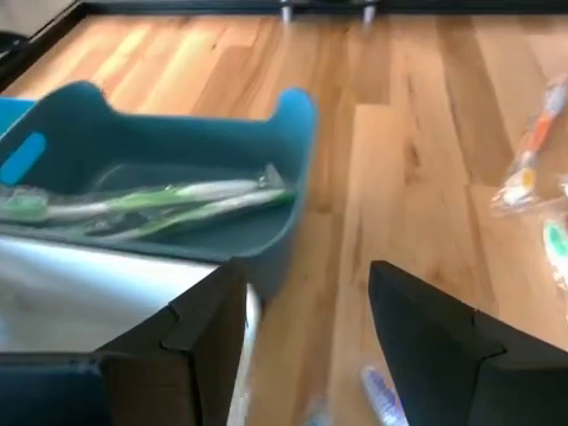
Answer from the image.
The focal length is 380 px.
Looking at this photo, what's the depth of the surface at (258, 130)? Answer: 11.1 inches, roughly.
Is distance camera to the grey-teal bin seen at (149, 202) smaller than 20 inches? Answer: yes
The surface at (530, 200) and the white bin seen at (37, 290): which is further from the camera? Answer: I'd go with the surface at (530, 200).
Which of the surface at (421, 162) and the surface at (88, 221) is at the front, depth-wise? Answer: I'd say the surface at (88, 221).
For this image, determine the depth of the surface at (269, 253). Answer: 7.2 inches from the camera.
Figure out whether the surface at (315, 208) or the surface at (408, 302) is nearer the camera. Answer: The surface at (408, 302).
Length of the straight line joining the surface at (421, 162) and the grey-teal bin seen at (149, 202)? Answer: About 8.6 inches apart.
